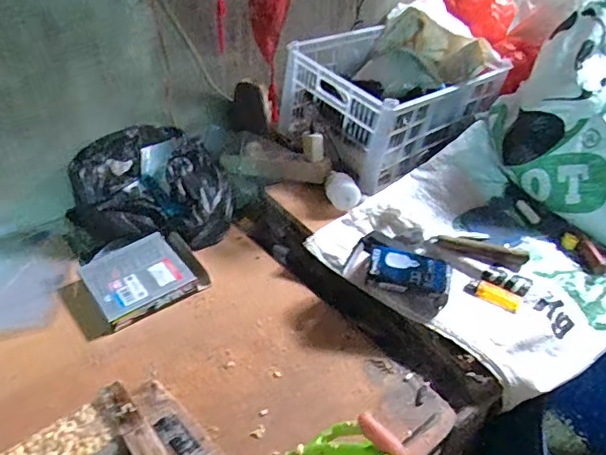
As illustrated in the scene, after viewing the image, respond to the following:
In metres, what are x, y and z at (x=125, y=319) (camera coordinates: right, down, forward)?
(-0.255, 0.132, 0.699)

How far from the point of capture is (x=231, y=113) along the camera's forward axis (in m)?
0.99

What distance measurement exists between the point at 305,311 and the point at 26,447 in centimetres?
38.2

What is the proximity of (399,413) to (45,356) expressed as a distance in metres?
0.47

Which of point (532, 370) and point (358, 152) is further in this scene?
point (358, 152)

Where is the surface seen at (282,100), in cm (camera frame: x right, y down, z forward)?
(-4.4, -26.5, 101.8)

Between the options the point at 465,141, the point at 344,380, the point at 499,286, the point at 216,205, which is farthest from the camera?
the point at 465,141

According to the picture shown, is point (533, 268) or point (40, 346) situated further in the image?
point (533, 268)

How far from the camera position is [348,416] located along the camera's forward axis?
0.59 meters

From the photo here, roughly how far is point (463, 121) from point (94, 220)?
2.476 feet

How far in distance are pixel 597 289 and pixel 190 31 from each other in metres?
0.81

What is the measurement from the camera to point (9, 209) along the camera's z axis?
32.89 inches

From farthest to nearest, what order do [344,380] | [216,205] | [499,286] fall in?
[216,205], [499,286], [344,380]

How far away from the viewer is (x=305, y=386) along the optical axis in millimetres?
627

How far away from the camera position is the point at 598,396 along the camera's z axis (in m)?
1.11

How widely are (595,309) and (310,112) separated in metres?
0.61

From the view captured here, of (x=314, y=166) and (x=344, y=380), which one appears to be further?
(x=314, y=166)

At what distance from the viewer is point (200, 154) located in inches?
35.61

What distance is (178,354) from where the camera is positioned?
2.202 feet

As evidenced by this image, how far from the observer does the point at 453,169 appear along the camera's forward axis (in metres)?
0.96

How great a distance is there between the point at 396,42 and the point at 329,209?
1.401 feet

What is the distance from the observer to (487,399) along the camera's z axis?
0.65 meters

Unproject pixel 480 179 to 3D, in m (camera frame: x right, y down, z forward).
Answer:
(0.348, -0.093, 0.954)
